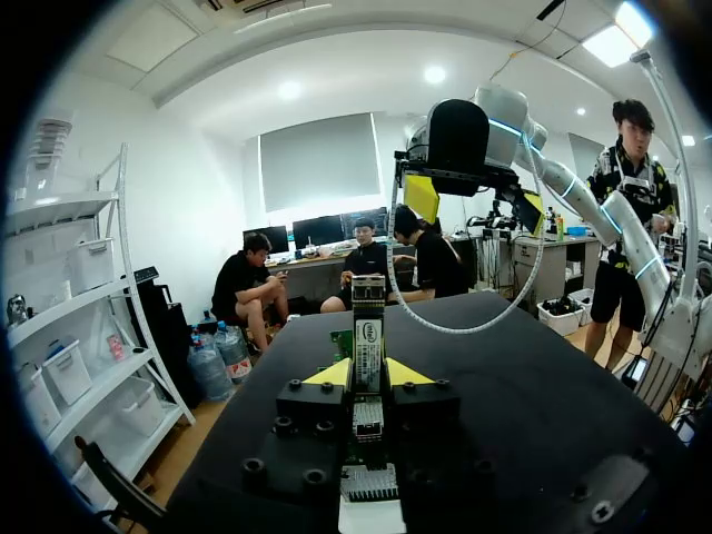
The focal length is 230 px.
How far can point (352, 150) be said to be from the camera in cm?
273.5

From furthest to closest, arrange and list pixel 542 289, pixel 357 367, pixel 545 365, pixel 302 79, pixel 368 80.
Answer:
1. pixel 368 80
2. pixel 302 79
3. pixel 542 289
4. pixel 545 365
5. pixel 357 367

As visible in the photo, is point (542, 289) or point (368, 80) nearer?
point (542, 289)

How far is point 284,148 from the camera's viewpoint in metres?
2.76

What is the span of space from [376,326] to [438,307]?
0.59m

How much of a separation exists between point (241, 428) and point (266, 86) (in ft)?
9.48

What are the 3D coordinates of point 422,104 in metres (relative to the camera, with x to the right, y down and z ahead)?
(0.731, -2.245, 2.482)

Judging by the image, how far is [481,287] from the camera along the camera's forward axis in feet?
8.07

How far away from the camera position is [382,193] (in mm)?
2827

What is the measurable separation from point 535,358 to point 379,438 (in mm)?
394

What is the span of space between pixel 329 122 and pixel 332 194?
102.4cm

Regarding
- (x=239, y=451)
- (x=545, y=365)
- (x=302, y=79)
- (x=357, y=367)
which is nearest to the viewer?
(x=357, y=367)

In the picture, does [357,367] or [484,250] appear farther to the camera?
[484,250]

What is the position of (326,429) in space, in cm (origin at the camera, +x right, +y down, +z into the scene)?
(-1.4, 5.3, 6.4)

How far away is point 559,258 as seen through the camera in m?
1.51

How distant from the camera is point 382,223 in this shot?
112.83 inches

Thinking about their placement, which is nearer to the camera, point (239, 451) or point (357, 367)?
point (357, 367)

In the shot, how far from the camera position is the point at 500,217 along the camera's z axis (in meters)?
1.94

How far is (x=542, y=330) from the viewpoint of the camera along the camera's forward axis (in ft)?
1.36

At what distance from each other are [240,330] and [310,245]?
4.720 ft

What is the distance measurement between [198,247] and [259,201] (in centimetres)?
122.2

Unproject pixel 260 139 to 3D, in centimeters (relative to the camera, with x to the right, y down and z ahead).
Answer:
(-154.4, -191.9, 274.8)

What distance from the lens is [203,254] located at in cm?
205.2
